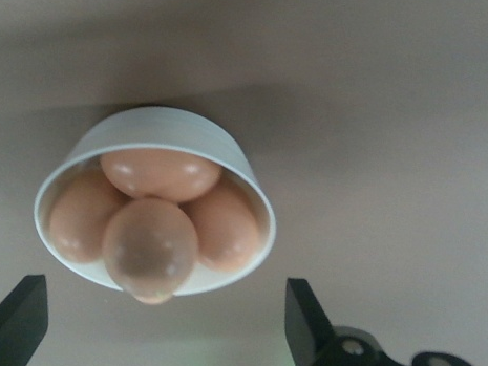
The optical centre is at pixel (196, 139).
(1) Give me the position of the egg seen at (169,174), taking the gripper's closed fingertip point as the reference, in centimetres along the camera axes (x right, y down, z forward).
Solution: (-0.1, -4.4, 1.9)
